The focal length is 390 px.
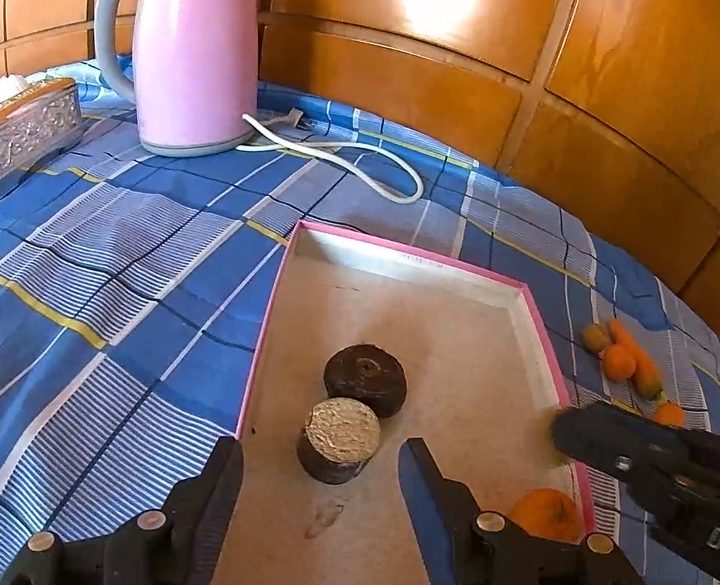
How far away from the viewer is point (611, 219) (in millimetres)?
480

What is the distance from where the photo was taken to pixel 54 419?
144mm

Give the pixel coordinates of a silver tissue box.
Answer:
(14,135)

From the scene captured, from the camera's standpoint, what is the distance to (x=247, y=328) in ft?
0.750

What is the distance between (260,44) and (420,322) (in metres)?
0.473

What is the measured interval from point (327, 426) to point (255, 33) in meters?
0.409

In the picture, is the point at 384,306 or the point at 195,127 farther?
the point at 195,127

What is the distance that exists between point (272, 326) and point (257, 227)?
0.124 m

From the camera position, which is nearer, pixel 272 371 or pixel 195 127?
pixel 272 371

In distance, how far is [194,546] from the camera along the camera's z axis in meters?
0.061

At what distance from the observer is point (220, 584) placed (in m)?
0.117

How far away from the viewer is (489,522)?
0.072m

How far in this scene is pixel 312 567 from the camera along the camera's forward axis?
13.4 cm

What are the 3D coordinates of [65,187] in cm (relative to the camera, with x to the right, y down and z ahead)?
(-29.5, -12.0, 30.3)

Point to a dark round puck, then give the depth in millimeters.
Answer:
(365, 369), 194 millimeters

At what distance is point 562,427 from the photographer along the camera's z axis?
0.135m

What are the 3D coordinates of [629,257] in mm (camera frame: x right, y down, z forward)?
(393, -65, 463)

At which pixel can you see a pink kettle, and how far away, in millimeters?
(194,44), 303 millimeters

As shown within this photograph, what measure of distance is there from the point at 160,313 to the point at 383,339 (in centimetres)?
14.1

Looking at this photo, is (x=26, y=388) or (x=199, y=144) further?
(x=199, y=144)
